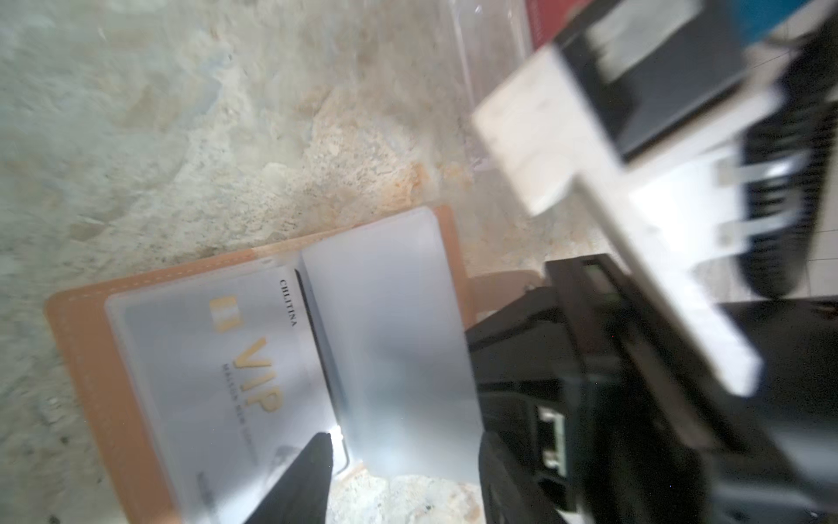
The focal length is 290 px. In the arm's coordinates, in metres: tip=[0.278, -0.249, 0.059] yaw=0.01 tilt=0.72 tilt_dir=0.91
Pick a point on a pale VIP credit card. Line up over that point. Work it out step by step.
Pale VIP credit card: pixel (213, 333)
Spot straight below the gripper: (361, 408)
Offset right in the image ≈ -0.056 m
Offset up in the image ≈ 0.032 m
Image right, in the arm's axes = (cos(yaw), sin(yaw)) = (cos(0.01), sin(0.01)) = (1.000, 0.010)
Image up, in the arm's axes = (-sin(yaw), cos(yaw)) = (-0.010, 1.000)
Move = offset right × image right + offset up × image up = -0.056 × (1.000, 0.010) + 0.032 × (-0.010, 1.000) = (-0.056, 0.031) m
Goal = tip + move = (0.278, -0.249) + (-0.056, 0.031) = (0.222, -0.218) m
Distance to move = √((-0.056)² + 0.031²) = 0.064 m
Lined up to begin with (within 0.02 m)? 0.064 ≥ 0.02, so no
